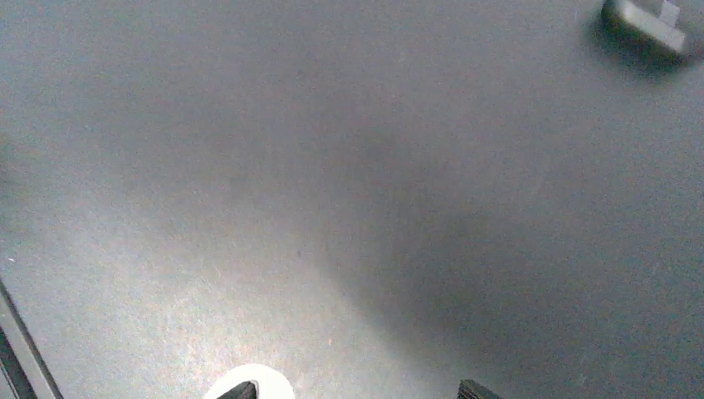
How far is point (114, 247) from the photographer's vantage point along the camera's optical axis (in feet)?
0.72

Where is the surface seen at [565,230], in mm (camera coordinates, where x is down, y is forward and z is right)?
(17, 203, 124)

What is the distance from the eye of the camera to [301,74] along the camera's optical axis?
0.785 ft

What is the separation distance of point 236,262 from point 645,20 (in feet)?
0.91

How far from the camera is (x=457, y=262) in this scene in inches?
8.02

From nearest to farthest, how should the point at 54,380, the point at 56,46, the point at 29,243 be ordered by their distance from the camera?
the point at 54,380
the point at 29,243
the point at 56,46

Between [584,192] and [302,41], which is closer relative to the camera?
[584,192]

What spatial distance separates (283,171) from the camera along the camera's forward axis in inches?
8.82

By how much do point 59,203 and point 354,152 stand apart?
194mm

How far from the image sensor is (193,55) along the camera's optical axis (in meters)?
0.25

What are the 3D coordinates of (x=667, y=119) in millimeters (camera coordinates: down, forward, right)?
(-49, 215, 193)

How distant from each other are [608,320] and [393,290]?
0.379 ft

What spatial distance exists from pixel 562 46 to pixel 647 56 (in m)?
0.05

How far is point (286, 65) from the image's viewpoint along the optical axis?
0.793 ft

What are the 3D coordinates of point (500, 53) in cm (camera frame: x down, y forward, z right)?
(-9.6, 23.3, 9.9)

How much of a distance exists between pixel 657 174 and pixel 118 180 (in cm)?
33.0

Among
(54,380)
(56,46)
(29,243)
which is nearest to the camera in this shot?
(54,380)

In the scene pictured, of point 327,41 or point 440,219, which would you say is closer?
point 440,219

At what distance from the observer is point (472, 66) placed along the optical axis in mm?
232

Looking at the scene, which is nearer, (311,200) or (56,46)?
(311,200)

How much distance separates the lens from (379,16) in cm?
24.6

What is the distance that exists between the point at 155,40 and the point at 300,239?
0.594 feet

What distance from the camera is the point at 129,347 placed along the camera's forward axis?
20.5 centimetres
